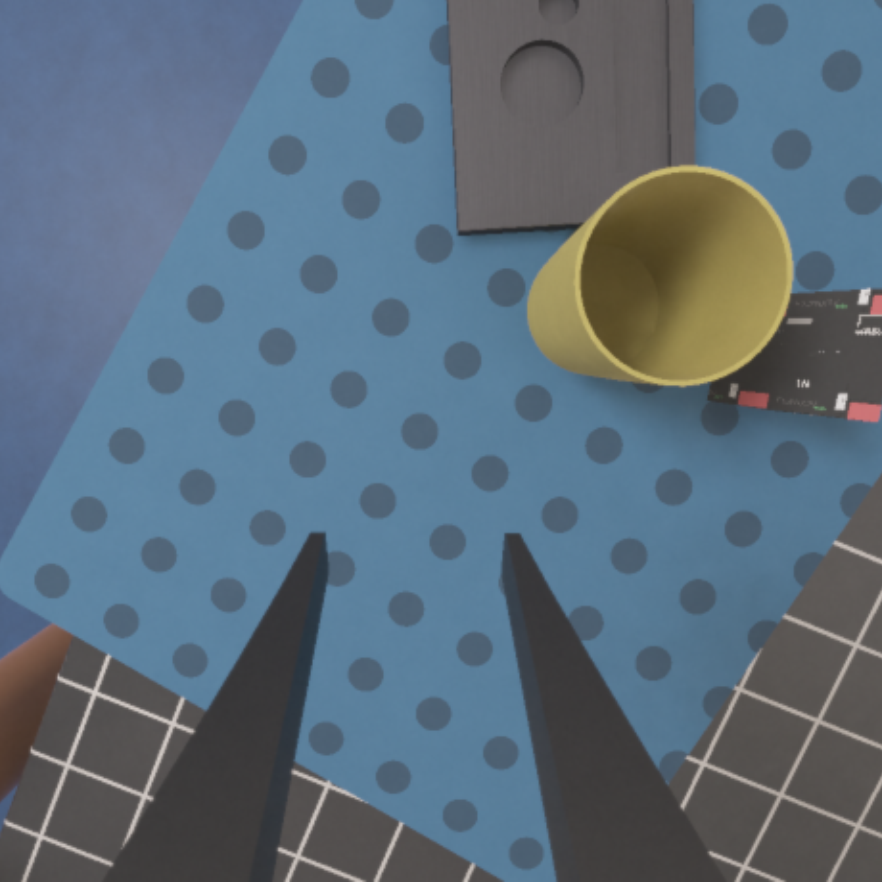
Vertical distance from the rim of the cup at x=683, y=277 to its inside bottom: 11cm
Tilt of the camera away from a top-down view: 7 degrees
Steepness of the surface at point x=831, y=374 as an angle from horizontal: 64 degrees
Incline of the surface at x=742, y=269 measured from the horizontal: 89 degrees
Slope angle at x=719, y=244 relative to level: 88 degrees
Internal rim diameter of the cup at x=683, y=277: 8cm
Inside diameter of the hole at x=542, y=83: 5cm
